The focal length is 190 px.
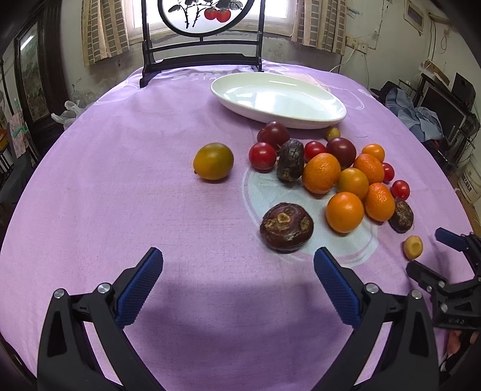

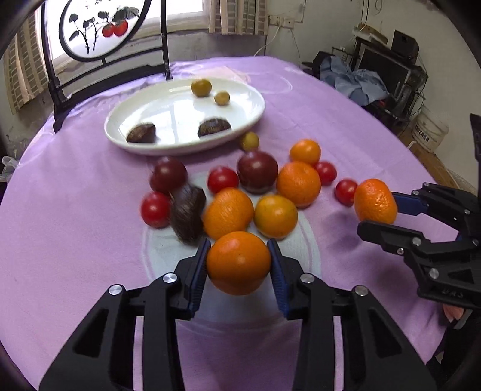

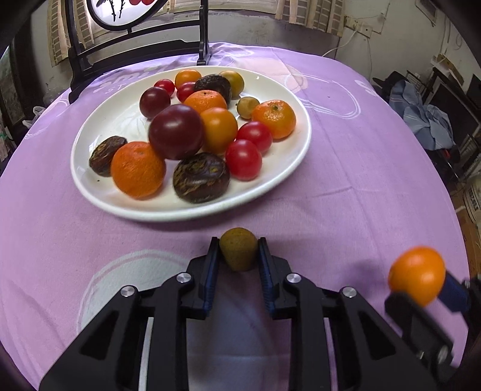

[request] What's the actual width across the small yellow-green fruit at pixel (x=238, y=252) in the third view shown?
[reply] approximately 0.9 inches
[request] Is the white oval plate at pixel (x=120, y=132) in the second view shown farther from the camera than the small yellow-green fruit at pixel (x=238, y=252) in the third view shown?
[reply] yes
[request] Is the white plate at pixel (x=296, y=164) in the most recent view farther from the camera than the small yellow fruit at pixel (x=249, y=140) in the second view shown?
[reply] no
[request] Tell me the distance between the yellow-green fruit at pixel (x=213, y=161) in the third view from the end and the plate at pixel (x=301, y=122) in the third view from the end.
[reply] approximately 5.3 inches
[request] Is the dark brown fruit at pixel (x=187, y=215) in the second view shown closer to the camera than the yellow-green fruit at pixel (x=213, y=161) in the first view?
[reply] yes
